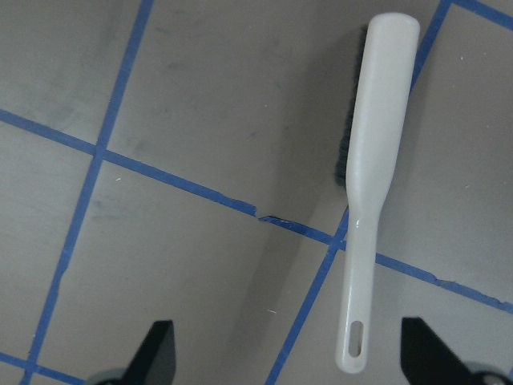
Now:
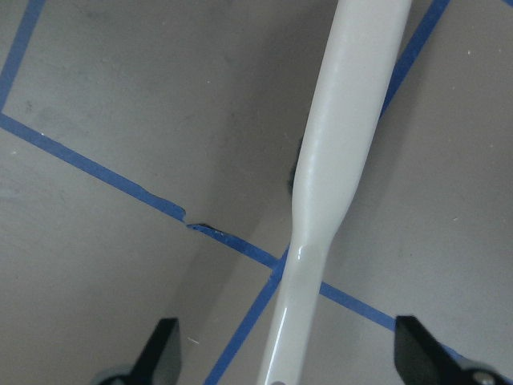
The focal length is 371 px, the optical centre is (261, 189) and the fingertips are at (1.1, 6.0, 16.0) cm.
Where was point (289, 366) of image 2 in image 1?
[362, 308]
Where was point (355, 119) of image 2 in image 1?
[388, 122]
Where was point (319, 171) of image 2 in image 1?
[365, 161]
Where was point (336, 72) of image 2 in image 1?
[370, 90]
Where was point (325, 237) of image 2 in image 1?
[376, 210]
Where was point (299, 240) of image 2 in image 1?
[356, 215]
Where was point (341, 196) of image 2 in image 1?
[382, 179]
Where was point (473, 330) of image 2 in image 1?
[492, 274]
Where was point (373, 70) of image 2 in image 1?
[397, 85]
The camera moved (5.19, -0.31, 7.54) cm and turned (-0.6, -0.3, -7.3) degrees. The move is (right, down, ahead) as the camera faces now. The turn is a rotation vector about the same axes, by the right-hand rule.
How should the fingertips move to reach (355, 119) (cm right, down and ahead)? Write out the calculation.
Same point in image 1: (388, 122)
Lens distortion: small
With the camera's turn undone = (388, 122) rotated by (0.6, 0.3, 7.3) degrees = (398, 135)
Disparity in x = 398 − 355 = 43 px
Pixels from centre = 398 − 261 = 137 px
Depth = (focal length × move right − pixels from centre × move ahead) / disparity = (371 × 5.19 − 137 × 7.54) / 43 = (1925.49 − 1032.98) / 43 = 892.51 / 43 = 20.8 cm
Right of the camera = (x − centre x) × depth / focal length = (355 − 261) × 20.8 / 371 = 5.3 cm
Down from the camera = (y − centre y) × depth / focal length = (119 − 189) × 20.8 / 371 = -3.9 cm
From the fingertips = (right, down, depth) − fingertips = (5.3, -3.9, 20.8) − (1.1, 6.0, 16.0) = (4.2, -9.9, 4.8) cm
Between the fingers? no
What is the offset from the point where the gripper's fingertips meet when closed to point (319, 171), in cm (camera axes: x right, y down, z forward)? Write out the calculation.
Same point in image 1: (365, 161)
Lens distortion: small
With the camera's turn undone = (365, 161) rotated by (0.6, 0.3, 7.3) degrees = (370, 171)
Disparity in x = 370 − 319 = 51 px
Pixels from centre = 370 − 261 = 109 px
Depth = (focal length × move right − pixels from centre × move ahead) / disparity = (371 × 5.19 − 109 × 7.54) / 51 = (1925.49 − 821.86) / 51 = 1103.63 / 51 = 21.6 cm
Right of the camera = (x − centre x) × depth / focal length = (319 − 261) × 21.6 / 371 = 3.4 cm
Down from the camera = (y − centre y) × depth / focal length = (171 − 189) × 21.6 / 371 = -1.0 cm
From the fingertips = (right, down, depth) − fingertips = (3.4, -1.0, 21.6) − (1.1, 6.0, 16.0) = (2.3, -7.0, 5.6) cm
Between the fingers? no
